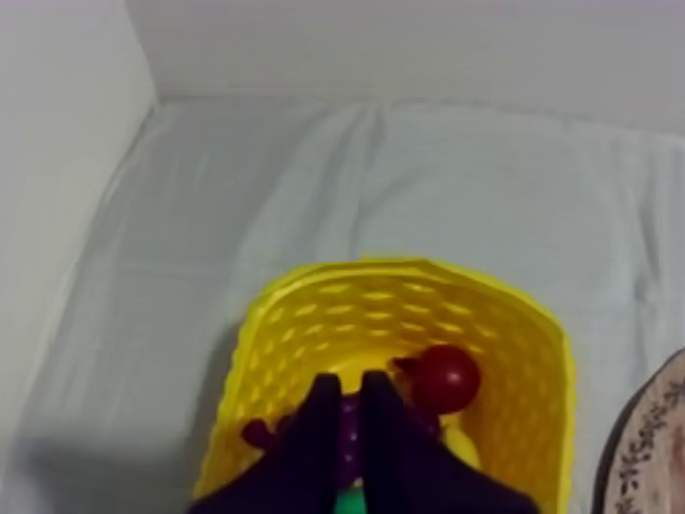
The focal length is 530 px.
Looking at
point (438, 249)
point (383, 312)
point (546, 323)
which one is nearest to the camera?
point (546, 323)

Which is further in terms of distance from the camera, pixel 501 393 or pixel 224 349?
pixel 224 349

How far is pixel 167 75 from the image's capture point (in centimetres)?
56.8

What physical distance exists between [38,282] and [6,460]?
0.161m

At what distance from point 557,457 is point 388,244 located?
24.7cm

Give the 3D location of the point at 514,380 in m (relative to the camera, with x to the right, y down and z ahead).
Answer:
(0.111, 0.079, 0.321)

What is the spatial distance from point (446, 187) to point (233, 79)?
268 millimetres

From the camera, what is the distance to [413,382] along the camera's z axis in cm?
36.5

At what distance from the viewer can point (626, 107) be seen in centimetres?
49.1

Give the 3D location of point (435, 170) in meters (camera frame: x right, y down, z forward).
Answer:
(0.088, -0.083, 0.495)

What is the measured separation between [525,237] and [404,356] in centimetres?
15.7

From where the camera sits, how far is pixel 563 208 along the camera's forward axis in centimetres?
45.6

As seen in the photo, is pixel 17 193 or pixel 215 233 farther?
pixel 215 233

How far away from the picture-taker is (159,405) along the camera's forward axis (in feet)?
1.277

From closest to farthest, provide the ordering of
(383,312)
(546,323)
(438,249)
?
(546,323) → (383,312) → (438,249)

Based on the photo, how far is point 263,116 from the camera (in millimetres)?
553

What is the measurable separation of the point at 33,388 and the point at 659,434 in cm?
51.7

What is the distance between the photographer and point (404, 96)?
54.5 cm

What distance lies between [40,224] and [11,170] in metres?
0.063

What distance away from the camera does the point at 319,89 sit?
0.555 m

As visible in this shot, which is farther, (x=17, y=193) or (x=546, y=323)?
(x=17, y=193)

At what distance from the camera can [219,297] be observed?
0.439 meters

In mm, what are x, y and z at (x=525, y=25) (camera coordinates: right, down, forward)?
(177, -223, 453)
